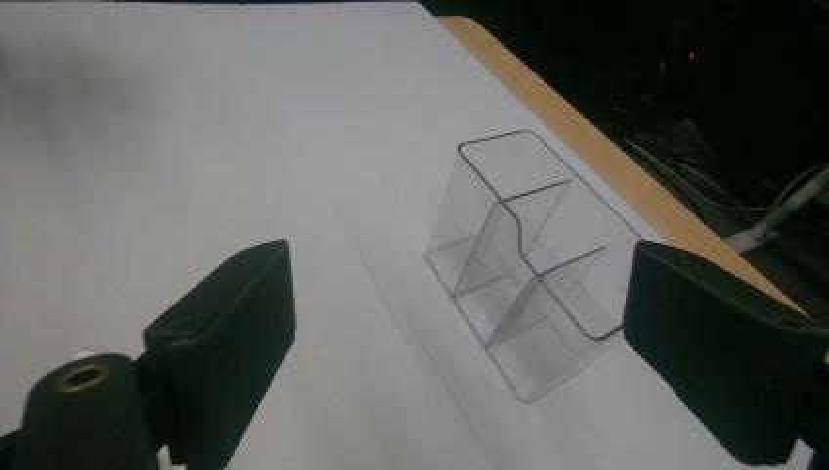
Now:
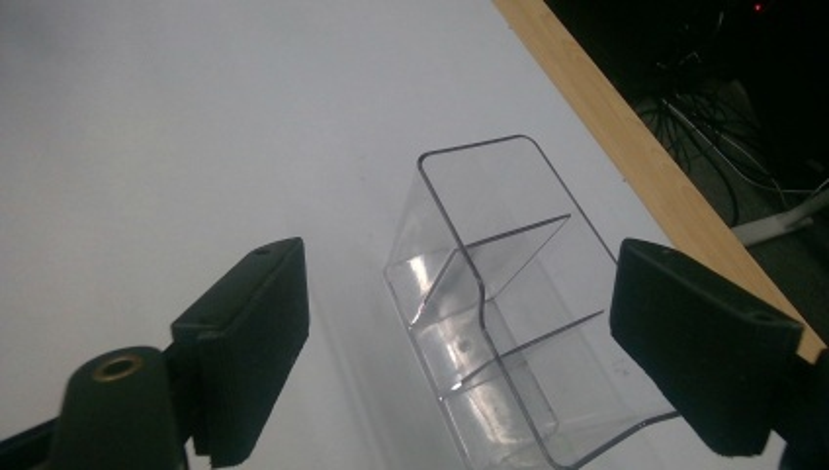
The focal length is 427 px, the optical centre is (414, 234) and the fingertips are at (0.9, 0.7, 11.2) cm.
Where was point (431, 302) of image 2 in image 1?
[467, 275]
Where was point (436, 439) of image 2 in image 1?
[487, 380]
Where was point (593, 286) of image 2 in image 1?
[598, 228]
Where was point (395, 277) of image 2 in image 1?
[435, 260]
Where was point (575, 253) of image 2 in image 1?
[582, 206]
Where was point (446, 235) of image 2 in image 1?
[486, 197]
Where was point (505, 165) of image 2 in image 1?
[520, 149]
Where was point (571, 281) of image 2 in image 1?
[583, 225]
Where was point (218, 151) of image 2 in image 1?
[275, 177]
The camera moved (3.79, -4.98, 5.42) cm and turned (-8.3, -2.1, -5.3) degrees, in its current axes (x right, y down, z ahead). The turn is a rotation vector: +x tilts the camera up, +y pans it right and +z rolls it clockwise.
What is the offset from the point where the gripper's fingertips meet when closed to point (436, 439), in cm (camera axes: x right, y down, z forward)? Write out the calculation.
In image 1: (487, 380)
Lens distortion: small
Corrected for the turn = (487, 380) rotated by (8.3, 2.1, 5.3) degrees = (489, 321)
Disparity in y = 321 − 439 = -118 px
Pixels from centre = 321 − 234 = 87 px
Depth = (focal length × move down − pixels from centre × move ahead) / disparity = (427 × (-4.98) − 87 × 5.42) / (-118) = (-2126.46 − 471.54) / (-118) = -2598 / (-118) = 22.0 cm
Right of the camera = (x − centre x) × depth / focal length = (436 − 414) × 22.0 / 427 = 1.1 cm
Down from the camera = (y − centre y) × depth / focal length = (439 − 234) × 22.0 / 427 = 10.6 cm
From the fingertips = (right, down, depth) − fingertips = (1.1, 10.6, 22.0) − (0.9, 0.7, 11.2) = (0.2, 9.9, 10.8) cm
Between the fingers? no
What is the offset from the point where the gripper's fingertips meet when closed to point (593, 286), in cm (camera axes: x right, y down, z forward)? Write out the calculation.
In image 1: (598, 228)
Lens distortion: small
Corrected for the turn = (598, 228) rotated by (8.3, 2.1, 5.3) degrees = (621, 183)
Disparity in y = 183 − 286 = -103 px
Pixels from centre = 183 − 234 = -51 px
Depth = (focal length × move down − pixels from centre × move ahead) / disparity = (427 × (-4.98) − (-51) × 5.42) / (-103) = (-2126.46 − (-276.42)) / (-103) = -1850.04 / (-103) = 18.0 cm
Right of the camera = (x − centre x) × depth / focal length = (593 − 414) × 18.0 / 427 = 7.5 cm
Down from the camera = (y − centre y) × depth / focal length = (286 − 234) × 18.0 / 427 = 2.2 cm
From the fingertips = (right, down, depth) − fingertips = (7.5, 2.2, 18.0) − (0.9, 0.7, 11.2) = (6.6, 1.5, 6.8) cm
Between the fingers? no
